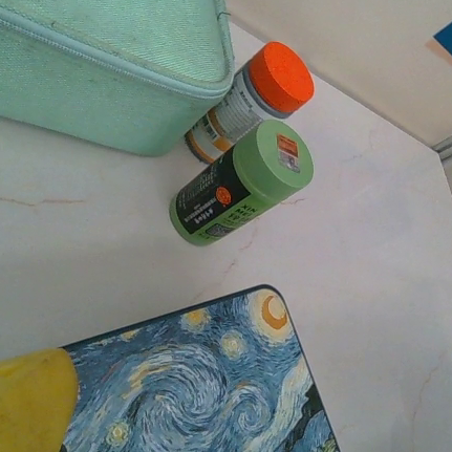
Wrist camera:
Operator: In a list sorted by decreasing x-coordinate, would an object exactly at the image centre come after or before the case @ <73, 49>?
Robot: Before
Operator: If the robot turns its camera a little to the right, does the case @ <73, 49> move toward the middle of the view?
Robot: No
